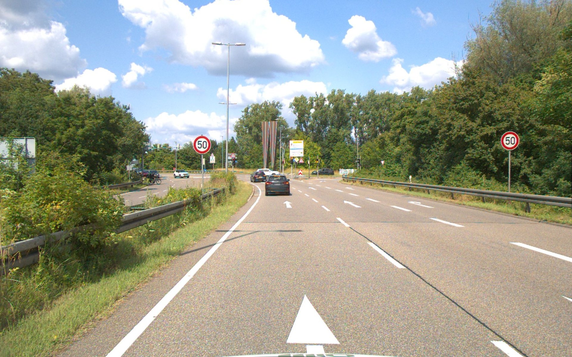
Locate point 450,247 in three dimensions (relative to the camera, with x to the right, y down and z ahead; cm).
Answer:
(344, 149, 1036)

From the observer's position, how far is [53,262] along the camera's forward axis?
5.85 m

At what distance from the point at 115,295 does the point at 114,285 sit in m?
0.48

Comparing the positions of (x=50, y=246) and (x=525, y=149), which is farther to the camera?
(x=525, y=149)

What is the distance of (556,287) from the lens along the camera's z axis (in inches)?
261

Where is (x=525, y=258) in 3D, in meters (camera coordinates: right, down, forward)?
(4.37, 1.48, 8.95)

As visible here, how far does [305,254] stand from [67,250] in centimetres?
444

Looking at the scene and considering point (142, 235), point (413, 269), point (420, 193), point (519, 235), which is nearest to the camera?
point (413, 269)

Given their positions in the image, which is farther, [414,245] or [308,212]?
[308,212]

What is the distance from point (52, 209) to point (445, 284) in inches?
218

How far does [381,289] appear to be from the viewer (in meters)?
6.54

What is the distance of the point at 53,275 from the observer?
5779mm

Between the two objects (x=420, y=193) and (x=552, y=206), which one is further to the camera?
(x=420, y=193)

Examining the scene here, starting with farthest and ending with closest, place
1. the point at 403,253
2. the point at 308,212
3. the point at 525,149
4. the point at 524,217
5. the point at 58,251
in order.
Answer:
1. the point at 525,149
2. the point at 308,212
3. the point at 524,217
4. the point at 403,253
5. the point at 58,251

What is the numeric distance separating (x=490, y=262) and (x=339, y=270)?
2868mm

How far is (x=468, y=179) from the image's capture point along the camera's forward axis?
30818mm

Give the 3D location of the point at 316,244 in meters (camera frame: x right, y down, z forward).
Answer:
(0.57, 1.46, 10.80)

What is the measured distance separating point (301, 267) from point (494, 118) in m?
27.7

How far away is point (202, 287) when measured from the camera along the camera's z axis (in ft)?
21.3

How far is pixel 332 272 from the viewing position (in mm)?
7659

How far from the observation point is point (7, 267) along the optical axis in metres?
4.75

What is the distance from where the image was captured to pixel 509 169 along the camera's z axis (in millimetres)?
34537

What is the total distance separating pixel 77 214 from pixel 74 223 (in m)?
0.14
